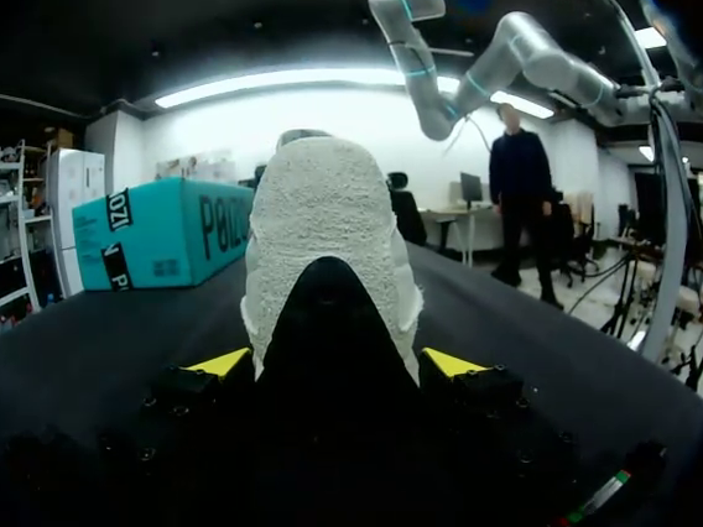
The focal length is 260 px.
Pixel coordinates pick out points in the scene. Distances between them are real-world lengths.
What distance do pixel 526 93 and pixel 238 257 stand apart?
4445mm

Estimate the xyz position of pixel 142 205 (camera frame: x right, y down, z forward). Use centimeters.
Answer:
(-29.9, -8.3, 28.2)

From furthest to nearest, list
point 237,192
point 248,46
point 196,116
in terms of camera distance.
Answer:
1. point 196,116
2. point 248,46
3. point 237,192

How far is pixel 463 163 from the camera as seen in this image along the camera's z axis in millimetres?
3297

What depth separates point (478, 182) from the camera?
3.078m

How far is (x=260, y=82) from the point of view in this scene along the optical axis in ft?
8.014

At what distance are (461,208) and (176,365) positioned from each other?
3.429m

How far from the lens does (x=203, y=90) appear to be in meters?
2.284

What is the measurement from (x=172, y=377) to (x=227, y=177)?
10.229 ft

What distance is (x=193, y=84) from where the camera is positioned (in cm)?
214.0

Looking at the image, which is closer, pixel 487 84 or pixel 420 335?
pixel 420 335

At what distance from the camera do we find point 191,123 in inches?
107.37

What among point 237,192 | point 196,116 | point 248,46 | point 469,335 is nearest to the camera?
point 469,335

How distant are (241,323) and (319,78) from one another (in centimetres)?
329.1

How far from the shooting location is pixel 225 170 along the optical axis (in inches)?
104.52

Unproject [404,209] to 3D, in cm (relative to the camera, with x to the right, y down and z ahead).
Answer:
(42.6, -43.2, 205.1)

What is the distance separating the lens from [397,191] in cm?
202.6

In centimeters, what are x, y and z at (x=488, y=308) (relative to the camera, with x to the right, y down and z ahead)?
(12.8, 4.2, 21.8)

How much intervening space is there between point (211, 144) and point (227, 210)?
3215mm

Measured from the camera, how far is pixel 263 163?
9.272ft

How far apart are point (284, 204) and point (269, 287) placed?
3.3cm

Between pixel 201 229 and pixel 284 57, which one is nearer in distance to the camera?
pixel 201 229

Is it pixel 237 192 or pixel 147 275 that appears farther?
pixel 237 192
